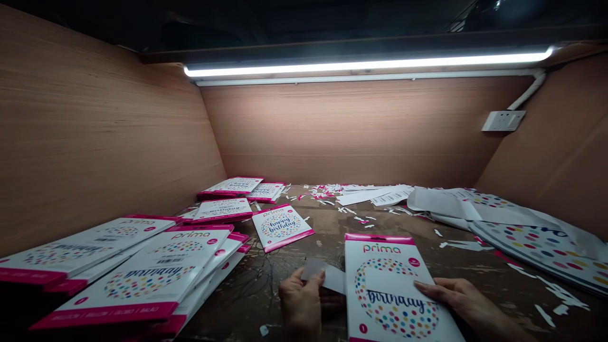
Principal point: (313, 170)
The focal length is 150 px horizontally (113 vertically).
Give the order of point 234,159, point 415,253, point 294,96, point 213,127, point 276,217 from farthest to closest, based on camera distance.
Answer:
1. point 234,159
2. point 213,127
3. point 294,96
4. point 276,217
5. point 415,253

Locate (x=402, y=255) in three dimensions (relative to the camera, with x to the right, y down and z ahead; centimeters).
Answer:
(17.2, 21.8, 28.9)

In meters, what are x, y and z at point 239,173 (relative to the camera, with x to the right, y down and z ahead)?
(-0.379, 0.019, 0.764)

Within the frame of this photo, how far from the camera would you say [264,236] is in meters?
0.406

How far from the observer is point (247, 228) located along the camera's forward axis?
1.465 feet

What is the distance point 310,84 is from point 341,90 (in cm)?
11.8

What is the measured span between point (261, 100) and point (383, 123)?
496 mm

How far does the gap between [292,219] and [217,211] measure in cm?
22.2

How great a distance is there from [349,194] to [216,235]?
48.5 centimetres

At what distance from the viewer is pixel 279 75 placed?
20.05 inches

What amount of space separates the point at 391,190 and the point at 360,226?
0.299 meters

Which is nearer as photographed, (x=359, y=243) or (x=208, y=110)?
(x=359, y=243)

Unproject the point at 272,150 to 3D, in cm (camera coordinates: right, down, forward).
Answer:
(-18.9, -12.5, 69.1)

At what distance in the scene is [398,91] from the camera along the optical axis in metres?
0.527

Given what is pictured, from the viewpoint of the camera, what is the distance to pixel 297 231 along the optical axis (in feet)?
1.392

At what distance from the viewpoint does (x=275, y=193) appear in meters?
0.647

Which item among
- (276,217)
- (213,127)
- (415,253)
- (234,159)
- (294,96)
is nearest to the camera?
(415,253)

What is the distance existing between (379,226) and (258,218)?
0.377 m

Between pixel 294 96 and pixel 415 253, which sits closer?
pixel 415 253

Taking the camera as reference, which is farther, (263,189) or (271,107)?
(263,189)

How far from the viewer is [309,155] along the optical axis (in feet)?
2.267

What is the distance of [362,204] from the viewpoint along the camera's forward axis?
566mm

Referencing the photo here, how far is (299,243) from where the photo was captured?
1.271ft
